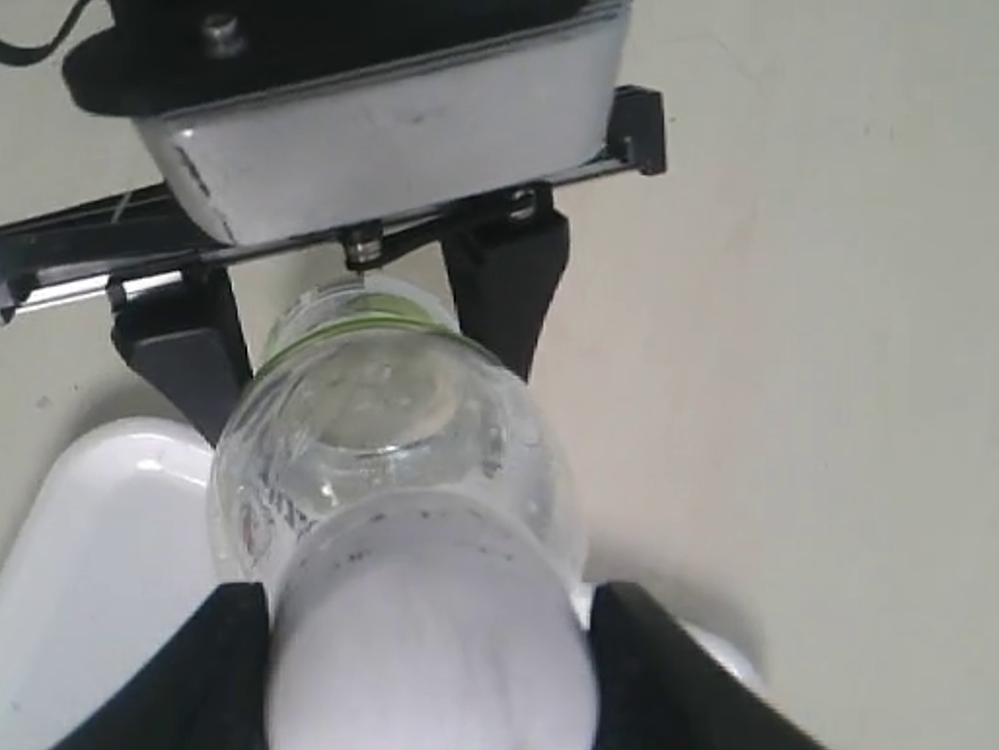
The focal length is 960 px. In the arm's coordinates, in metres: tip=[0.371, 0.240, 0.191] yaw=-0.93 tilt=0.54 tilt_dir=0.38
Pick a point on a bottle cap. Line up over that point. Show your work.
Bottle cap: at (435, 673)
Spot straight below the gripper: (314, 587)
Gap right in the picture ≈ -0.004 m
Gap up in the picture ≈ 0.001 m
Picture right, in the arm's axes = (cos(yaw), sin(yaw)) = (cos(-0.93), sin(-0.93)) = (0.598, -0.802)
Picture up, in the arm's axes = (-sin(yaw), cos(yaw)) = (0.802, 0.598)
Move = gap right × picture right + gap up × picture up = -0.004 × (0.598, -0.802) + 0.001 × (0.802, 0.598) = (-0.002, 0.004) m
Goal = tip + move = (0.371, 0.240) + (-0.002, 0.004) = (0.369, 0.244) m
Length of the move = √((-0.002)² + 0.004²) = 0.004 m
Already lined up (within 0.02 m)? 0.004 < 0.02, so yes
